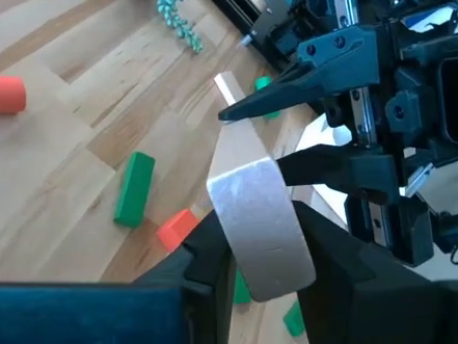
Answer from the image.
Give the depth of the green bar block at (134, 192) relative to the camera. 32.8 centimetres
How wide is the green bar block at (134, 192) from the gripper's point of view? 2.7 centimetres
What is the maximum extent of the green bar block at (134, 192)? 7.6 centimetres
